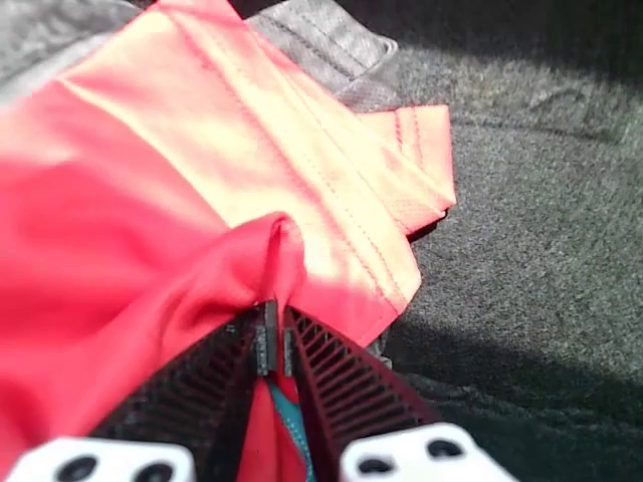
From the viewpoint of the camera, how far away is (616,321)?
0.151 metres

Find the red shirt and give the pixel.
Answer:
(202, 152)

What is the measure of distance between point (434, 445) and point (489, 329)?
0.090 meters

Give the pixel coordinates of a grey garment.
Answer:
(322,44)

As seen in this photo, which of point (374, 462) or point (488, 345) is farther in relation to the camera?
point (488, 345)

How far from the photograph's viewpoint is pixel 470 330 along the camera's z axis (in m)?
0.157

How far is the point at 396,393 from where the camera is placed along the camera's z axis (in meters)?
0.090

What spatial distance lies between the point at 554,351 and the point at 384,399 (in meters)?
0.095

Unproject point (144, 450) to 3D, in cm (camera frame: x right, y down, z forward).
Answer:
(-2.6, 3.4, 7.2)

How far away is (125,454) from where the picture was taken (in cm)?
7.1

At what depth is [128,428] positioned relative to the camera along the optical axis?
8.0cm

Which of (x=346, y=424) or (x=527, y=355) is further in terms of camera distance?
(x=527, y=355)

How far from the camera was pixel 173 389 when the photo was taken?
3.57 inches

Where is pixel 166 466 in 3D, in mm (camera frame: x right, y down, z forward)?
(-22, 36, 71)

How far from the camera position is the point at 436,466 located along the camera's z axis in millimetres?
72

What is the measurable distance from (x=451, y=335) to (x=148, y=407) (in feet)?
0.351

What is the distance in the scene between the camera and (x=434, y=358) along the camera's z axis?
0.523ft

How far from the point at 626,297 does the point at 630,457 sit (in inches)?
2.11
